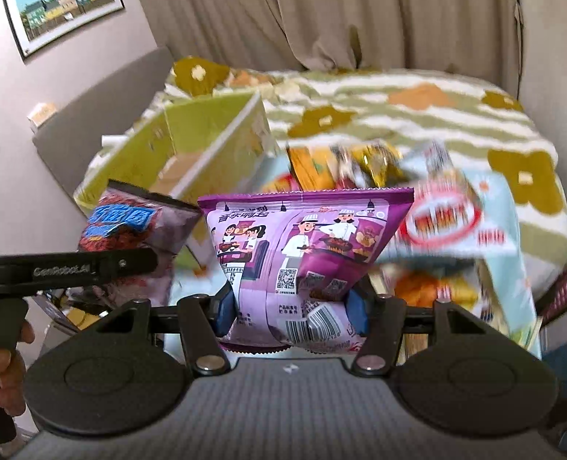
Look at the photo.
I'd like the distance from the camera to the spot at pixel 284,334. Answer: That's 108 millimeters.
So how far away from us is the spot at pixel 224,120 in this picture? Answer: The camera is 515 millimeters from the spot at pixel 224,120.
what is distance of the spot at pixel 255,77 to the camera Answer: I'd estimate 1250 millimeters.
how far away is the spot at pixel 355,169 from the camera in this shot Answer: It's about 309 millimeters away.
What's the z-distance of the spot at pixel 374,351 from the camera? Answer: Around 62 millimeters.
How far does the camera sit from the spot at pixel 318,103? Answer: 1012 millimeters or so.
